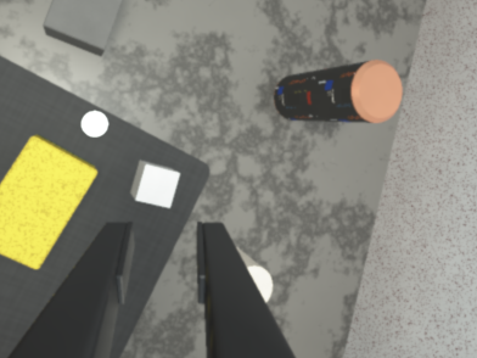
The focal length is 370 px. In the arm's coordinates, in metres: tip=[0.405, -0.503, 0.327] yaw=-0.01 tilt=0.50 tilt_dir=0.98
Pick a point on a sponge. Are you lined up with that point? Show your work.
Sponge: at (33, 202)
Spot straight below the gripper: (101, 150)
Gap right in the picture ≈ -0.059 m
Gap up in the picture ≈ -0.041 m
Picture right, in the arm's axes = (cos(yaw), sin(yaw)) = (cos(-0.01), sin(-0.01)) = (1.000, -0.010)
Picture up, in the arm's axes = (-sin(yaw), cos(yaw)) = (0.010, 1.000)
Move = gap right × picture right + gap up × picture up = -0.059 × (1.000, -0.010) + (-0.041) × (0.010, 1.000) = (-0.059, -0.040) m
Goal = tip + move = (0.405, -0.503) + (-0.059, -0.040) = (0.346, -0.543) m
Distance to move = √((-0.059)² + (-0.040)²) = 0.071 m
Lined up (within 0.02 m)? 0.071 ≥ 0.02, so no
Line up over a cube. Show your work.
Cube: at (155, 184)
Spot straight below the gripper: (101, 150)
Gap right in the picture ≈ 0.048 m
Gap up in the picture ≈ -0.030 m
Picture right, in the arm's axes = (cos(yaw), sin(yaw)) = (cos(-0.01), sin(-0.01)) = (1.000, -0.010)
Picture up, in the arm's axes = (-sin(yaw), cos(yaw)) = (0.010, 1.000)
Move = gap right × picture right + gap up × picture up = 0.048 × (1.000, -0.010) + (-0.030) × (0.010, 1.000) = (0.048, -0.030) m
Goal = tip + move = (0.405, -0.503) + (0.048, -0.030) = (0.453, -0.533) m
Distance to move = √(0.048² + (-0.030)²) = 0.057 m
Lined up before the move (within 0.02 m)? 0.057 ≥ 0.02, so no
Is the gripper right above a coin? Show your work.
Coin: at (94, 123)
Spot straight below the gripper: (101, 150)
Gap right in the picture ≈ -0.006 m
Gap up in the picture ≈ 0.027 m
Picture right, in the arm's axes = (cos(yaw), sin(yaw)) = (cos(-0.01), sin(-0.01)) = (1.000, -0.010)
Picture up, in the arm's axes = (-sin(yaw), cos(yaw)) = (0.010, 1.000)
Move = gap right × picture right + gap up × picture up = -0.006 × (1.000, -0.010) + 0.027 × (0.010, 1.000) = (-0.006, 0.027) m
Goal = tip + move = (0.405, -0.503) + (-0.006, 0.027) = (0.399, -0.476) m
Distance to move = √((-0.006)² + 0.027²) = 0.028 m
Lined up (within 0.02 m)? 0.028 ≥ 0.02, so no
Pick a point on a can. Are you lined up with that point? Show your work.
Can: at (341, 94)
Spot straight below the gripper: (101, 150)
Gap right in the picture ≈ 0.191 m
Gap up in the picture ≈ 0.056 m
Picture right, in the arm's axes = (cos(yaw), sin(yaw)) = (cos(-0.01), sin(-0.01)) = (1.000, -0.010)
Picture up, in the arm's axes = (-sin(yaw), cos(yaw)) = (0.010, 1.000)
Move = gap right × picture right + gap up × picture up = 0.191 × (1.000, -0.010) + 0.056 × (0.010, 1.000) = (0.192, 0.054) m
Goal = tip + move = (0.405, -0.503) + (0.192, 0.054) = (0.597, -0.449) m
Distance to move = √(0.192² + 0.054²) = 0.199 m
Lined up (within 0.02 m)? 0.199 ≥ 0.02, so no
